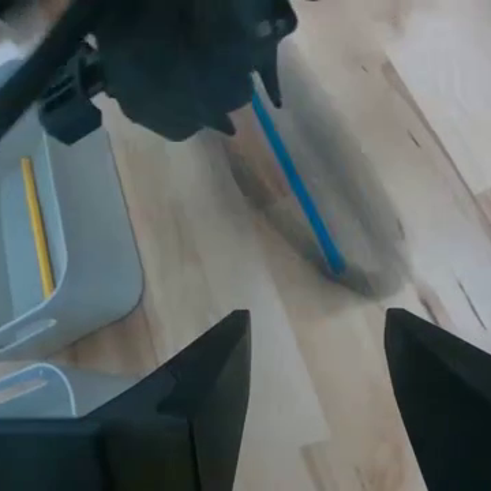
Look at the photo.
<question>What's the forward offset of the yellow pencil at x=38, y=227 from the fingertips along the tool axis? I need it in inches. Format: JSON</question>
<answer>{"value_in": 9.9}</answer>
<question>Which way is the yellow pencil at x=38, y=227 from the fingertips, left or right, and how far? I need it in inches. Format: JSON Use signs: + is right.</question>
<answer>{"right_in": -8.2}</answer>
